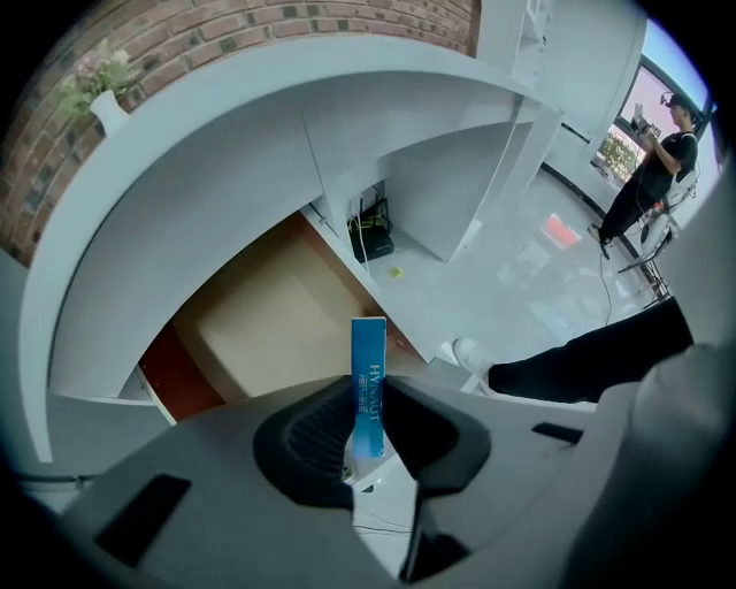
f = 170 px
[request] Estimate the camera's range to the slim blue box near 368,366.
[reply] It's roughly 10.4 centimeters from the lens.
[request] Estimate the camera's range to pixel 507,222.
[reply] It's roughly 104.1 centimeters from the lens.
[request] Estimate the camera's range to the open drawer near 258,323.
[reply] It's roughly 25.7 centimeters from the lens.
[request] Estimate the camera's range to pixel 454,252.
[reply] It's roughly 80.6 centimeters from the lens.
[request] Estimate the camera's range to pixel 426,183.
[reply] It's roughly 65.3 centimeters from the lens.
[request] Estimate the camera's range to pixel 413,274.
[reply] It's roughly 91.8 centimeters from the lens.
